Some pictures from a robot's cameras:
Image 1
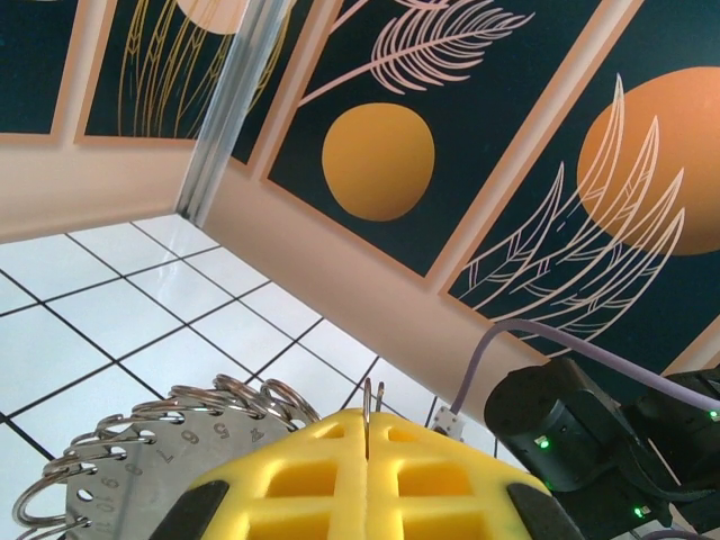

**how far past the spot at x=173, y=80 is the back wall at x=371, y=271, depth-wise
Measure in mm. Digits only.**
119

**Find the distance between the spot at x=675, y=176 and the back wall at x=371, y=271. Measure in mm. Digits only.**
432

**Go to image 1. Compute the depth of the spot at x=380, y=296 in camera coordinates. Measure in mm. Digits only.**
729

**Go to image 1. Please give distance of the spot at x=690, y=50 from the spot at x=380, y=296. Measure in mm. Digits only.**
511

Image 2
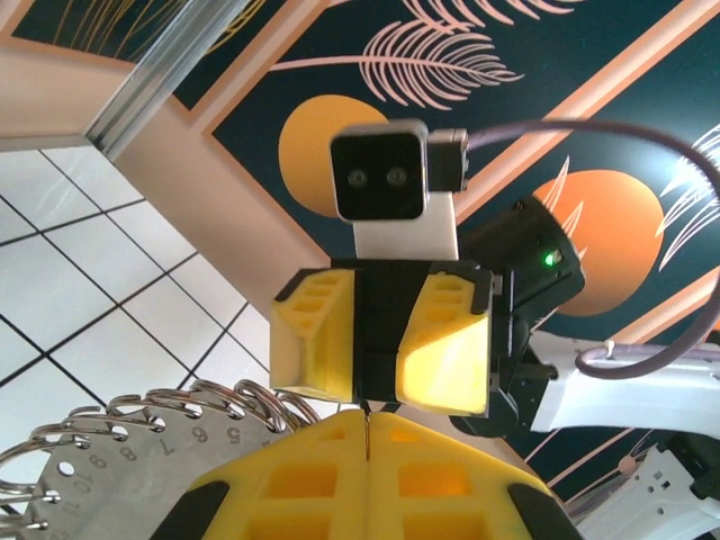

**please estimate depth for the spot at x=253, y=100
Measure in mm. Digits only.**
641

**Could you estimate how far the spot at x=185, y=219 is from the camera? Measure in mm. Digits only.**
707

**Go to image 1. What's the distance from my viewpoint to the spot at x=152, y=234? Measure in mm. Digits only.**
634

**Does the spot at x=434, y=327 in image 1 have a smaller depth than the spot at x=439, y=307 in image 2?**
no

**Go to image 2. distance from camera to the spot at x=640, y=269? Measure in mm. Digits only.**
679

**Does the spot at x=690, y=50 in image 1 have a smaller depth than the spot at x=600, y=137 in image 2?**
yes

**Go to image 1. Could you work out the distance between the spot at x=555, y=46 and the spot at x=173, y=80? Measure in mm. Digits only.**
507

